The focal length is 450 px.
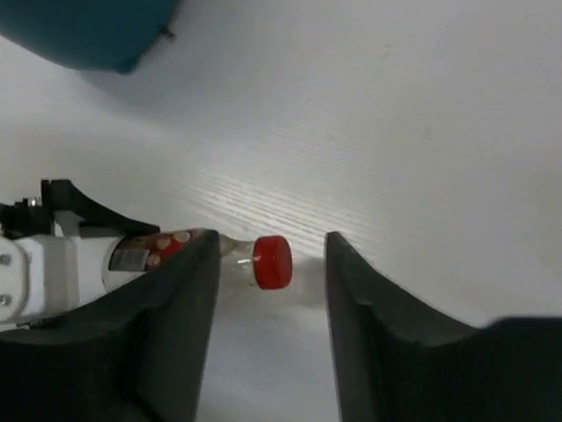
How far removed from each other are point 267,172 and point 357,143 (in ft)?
0.29

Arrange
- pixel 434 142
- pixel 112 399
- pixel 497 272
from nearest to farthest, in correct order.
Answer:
pixel 112 399 → pixel 497 272 → pixel 434 142

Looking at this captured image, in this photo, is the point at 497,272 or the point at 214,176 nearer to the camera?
the point at 497,272

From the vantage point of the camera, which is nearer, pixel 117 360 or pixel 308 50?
pixel 117 360

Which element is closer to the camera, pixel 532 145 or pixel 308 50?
pixel 532 145

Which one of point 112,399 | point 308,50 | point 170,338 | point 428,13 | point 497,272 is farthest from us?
point 308,50

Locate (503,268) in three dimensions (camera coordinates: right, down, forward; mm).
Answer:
(166, 42, 336)

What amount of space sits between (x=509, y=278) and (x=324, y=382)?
16.3 cm

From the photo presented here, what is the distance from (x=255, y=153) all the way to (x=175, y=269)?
335mm

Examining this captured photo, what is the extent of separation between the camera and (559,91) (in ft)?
1.14

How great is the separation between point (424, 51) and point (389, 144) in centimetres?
9.2

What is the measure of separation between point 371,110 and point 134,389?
14.48 inches

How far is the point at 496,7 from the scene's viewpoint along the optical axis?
379mm

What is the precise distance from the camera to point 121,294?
3.67 inches

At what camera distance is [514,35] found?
1.209ft

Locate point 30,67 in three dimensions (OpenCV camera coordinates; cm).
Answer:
(-33.3, -19.1, 59.2)

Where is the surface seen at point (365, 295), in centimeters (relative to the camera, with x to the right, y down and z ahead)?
(1.7, 1.7, 9.2)

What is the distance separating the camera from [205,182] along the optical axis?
451 mm

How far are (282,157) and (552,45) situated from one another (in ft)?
0.81

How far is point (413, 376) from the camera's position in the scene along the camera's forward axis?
0.05 meters

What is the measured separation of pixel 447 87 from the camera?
0.38 meters

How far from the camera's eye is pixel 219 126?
45.9 cm

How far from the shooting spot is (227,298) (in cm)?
41.5
